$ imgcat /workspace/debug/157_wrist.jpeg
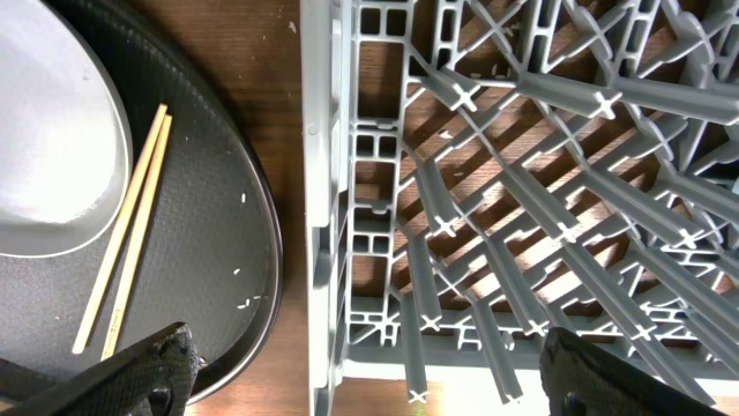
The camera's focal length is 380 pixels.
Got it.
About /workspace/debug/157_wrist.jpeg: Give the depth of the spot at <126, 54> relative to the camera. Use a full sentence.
The z-distance from the camera to the spot at <126, 54> is 0.222 meters.
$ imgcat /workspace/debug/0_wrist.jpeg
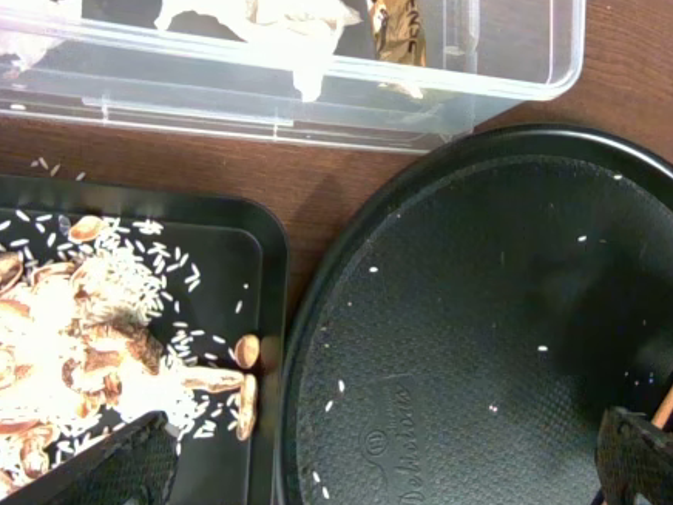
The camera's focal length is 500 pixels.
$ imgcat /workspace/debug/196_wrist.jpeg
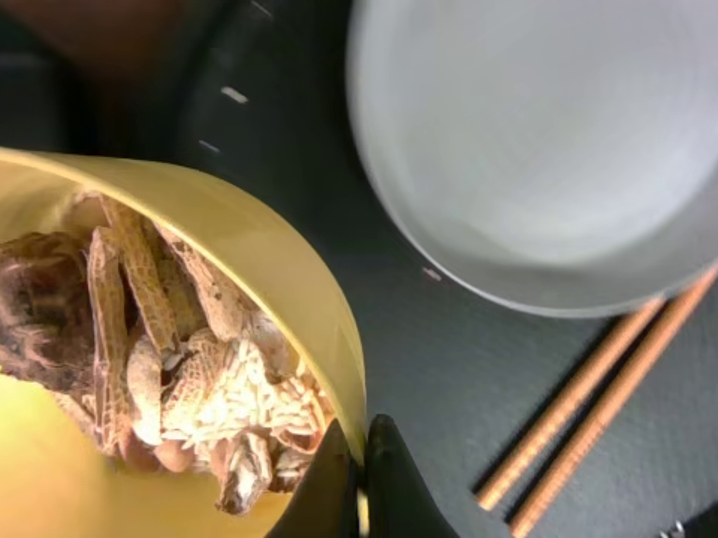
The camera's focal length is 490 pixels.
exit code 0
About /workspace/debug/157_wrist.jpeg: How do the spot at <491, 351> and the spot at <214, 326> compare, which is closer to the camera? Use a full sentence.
Between the spot at <491, 351> and the spot at <214, 326>, the one that comes first in depth is the spot at <491, 351>.
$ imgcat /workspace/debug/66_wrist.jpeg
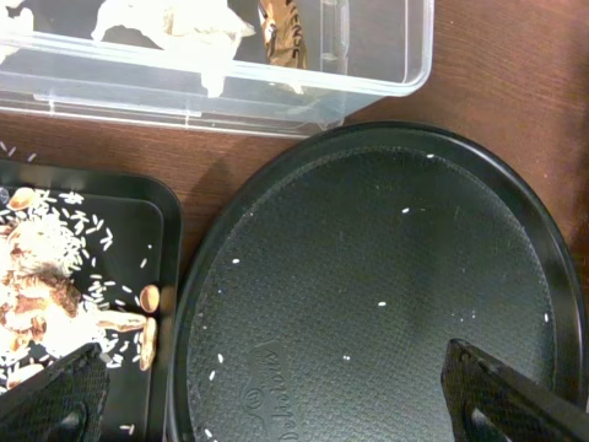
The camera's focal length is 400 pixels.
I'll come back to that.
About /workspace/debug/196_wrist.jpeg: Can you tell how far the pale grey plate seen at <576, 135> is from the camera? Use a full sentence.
The pale grey plate seen at <576, 135> has a depth from the camera of 0.212 meters.
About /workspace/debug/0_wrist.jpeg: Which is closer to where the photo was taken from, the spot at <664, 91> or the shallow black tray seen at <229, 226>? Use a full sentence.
When the spot at <664, 91> and the shallow black tray seen at <229, 226> are compared by distance to the camera, the closer is the shallow black tray seen at <229, 226>.
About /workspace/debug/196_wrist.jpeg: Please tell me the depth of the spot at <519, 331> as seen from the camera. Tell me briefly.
The camera depth at the spot at <519, 331> is 0.231 meters.
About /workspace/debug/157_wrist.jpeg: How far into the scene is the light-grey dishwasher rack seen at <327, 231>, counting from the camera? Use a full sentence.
The camera is separated from the light-grey dishwasher rack seen at <327, 231> by 0.171 meters.
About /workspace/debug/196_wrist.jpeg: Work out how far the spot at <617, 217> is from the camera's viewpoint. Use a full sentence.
The spot at <617, 217> has a depth from the camera of 0.219 meters.
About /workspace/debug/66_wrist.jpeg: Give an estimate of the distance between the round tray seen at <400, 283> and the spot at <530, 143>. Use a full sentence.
The distance separating the round tray seen at <400, 283> and the spot at <530, 143> is roughly 0.197 meters.
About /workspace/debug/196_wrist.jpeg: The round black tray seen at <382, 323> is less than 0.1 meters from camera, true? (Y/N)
N.
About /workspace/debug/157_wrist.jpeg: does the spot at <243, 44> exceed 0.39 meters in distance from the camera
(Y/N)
N.
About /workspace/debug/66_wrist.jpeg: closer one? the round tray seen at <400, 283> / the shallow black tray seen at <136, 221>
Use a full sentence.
Looking at the round tray seen at <400, 283> and the shallow black tray seen at <136, 221>, the camera sits closer to the shallow black tray.
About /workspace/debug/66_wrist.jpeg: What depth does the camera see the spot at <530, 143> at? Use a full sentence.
As far as I can tell, the spot at <530, 143> is 0.388 meters from the camera.
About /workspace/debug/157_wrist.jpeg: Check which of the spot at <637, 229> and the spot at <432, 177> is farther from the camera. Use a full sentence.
Between the spot at <637, 229> and the spot at <432, 177>, the one lying at greater depth is the spot at <637, 229>.
